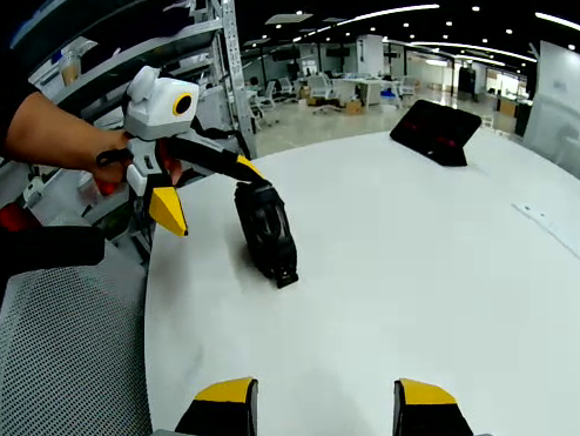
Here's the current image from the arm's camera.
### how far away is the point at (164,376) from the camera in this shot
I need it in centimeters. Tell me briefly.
Measured from the camera, the point at (164,376) is 17.8 centimeters away.

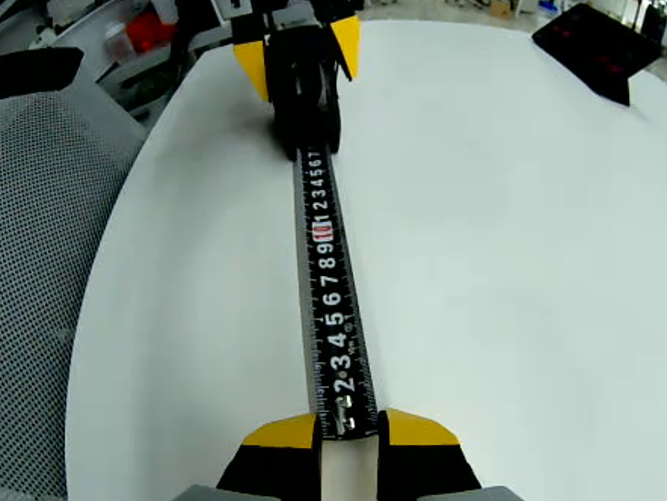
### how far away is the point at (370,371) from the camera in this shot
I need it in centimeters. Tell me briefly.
Measured from the camera, the point at (370,371) is 12.6 centimeters away.

